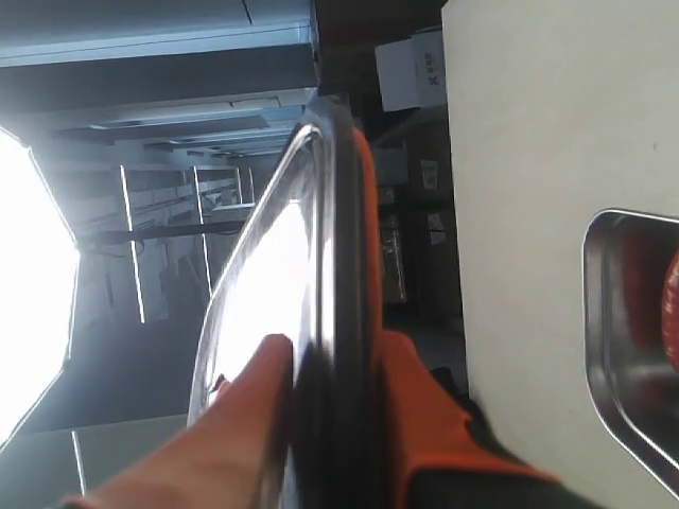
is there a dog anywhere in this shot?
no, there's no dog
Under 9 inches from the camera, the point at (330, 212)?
Yes.
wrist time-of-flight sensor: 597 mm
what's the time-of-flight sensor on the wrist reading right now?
it's reading 597 mm.
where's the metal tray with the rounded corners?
it's on the pale tabletop, at the right side of the picture.
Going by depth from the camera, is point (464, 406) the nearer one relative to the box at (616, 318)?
No.
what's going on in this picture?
a tilted view of a big indoor space with bright ceiling lights, a blurry shiny metal and orange object up close, and a pale tabletop with a metal tray on the right.
